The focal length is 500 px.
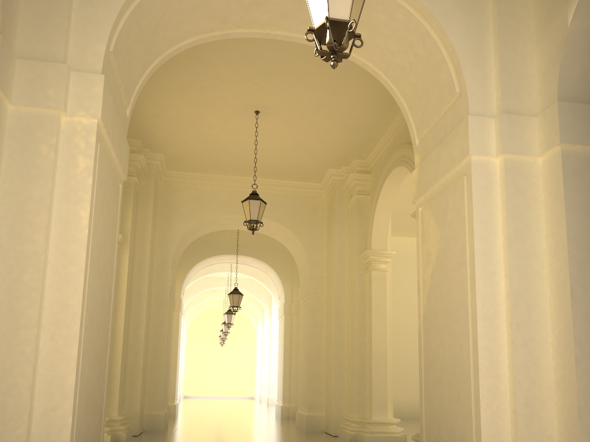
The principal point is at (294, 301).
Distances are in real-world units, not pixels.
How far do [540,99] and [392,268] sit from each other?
1362cm

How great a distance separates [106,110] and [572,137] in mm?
4406

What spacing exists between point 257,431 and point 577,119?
1009 centimetres

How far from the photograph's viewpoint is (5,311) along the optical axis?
4.06 m

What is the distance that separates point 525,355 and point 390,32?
3.96m

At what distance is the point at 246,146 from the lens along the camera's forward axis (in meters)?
11.6

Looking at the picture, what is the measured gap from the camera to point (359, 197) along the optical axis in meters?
12.1

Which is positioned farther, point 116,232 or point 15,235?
point 116,232

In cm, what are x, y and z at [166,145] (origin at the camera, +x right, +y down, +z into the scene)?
(-297, -360, 1166)

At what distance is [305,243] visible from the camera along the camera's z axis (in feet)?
44.5

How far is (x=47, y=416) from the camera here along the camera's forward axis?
161 inches

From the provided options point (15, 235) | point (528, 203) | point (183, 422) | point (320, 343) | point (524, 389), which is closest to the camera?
point (15, 235)

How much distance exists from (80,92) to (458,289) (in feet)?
13.4

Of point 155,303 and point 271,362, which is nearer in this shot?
point 155,303

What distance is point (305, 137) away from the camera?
36.5ft

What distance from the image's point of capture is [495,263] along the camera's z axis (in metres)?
4.96

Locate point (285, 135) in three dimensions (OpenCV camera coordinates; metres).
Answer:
(-0.21, -3.64, 11.05)

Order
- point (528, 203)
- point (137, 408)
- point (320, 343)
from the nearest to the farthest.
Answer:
point (528, 203)
point (137, 408)
point (320, 343)

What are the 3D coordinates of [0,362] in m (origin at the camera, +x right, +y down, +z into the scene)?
(-2.34, 0.48, 4.00)

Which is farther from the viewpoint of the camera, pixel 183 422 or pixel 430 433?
pixel 183 422

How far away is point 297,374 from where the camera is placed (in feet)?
57.2

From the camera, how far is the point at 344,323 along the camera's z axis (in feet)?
40.6

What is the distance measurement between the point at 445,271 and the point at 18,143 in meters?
4.32
